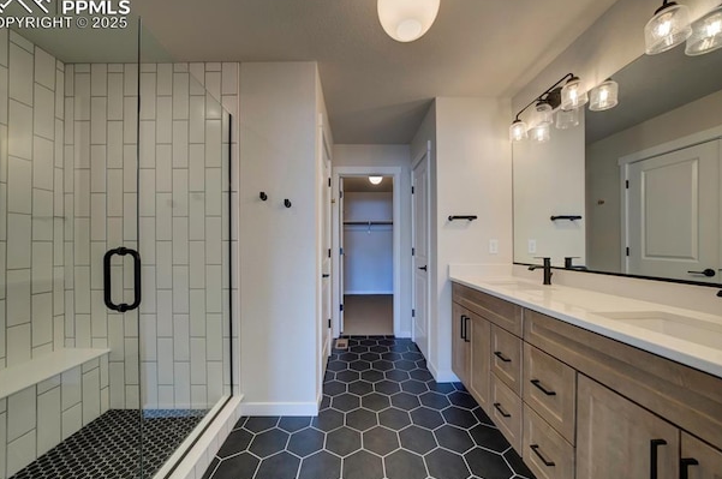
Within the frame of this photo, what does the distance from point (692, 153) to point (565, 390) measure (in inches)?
43.1

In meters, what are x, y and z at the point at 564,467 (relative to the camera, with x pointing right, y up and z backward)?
(0.79, -0.88, -1.04)

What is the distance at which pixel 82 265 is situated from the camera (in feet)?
6.07

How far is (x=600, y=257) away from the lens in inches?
60.7

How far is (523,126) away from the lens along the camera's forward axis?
2.11 m

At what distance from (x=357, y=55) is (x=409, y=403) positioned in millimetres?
2445

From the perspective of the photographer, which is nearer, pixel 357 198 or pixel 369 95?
pixel 369 95

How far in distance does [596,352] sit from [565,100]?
1.53m

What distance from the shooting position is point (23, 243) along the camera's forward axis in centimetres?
162

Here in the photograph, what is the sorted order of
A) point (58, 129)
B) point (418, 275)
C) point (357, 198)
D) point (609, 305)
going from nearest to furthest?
point (609, 305) < point (58, 129) < point (418, 275) < point (357, 198)

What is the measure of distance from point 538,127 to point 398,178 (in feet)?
5.34

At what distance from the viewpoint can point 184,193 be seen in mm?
1922

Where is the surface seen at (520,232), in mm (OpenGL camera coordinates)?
(1321, 56, -2241)

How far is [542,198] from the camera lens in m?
2.04

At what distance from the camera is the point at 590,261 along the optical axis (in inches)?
63.3

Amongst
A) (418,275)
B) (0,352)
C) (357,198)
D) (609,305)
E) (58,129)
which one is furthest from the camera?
(357,198)

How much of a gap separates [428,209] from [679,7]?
1.74 meters

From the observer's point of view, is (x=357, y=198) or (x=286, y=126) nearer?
(x=286, y=126)

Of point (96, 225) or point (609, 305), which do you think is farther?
point (96, 225)

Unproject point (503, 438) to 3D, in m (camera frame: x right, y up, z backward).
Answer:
(0.87, -1.21, -1.64)

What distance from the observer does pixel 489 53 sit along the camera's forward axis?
178 centimetres

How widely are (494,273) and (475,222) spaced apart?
458 mm

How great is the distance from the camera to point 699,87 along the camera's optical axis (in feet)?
3.59
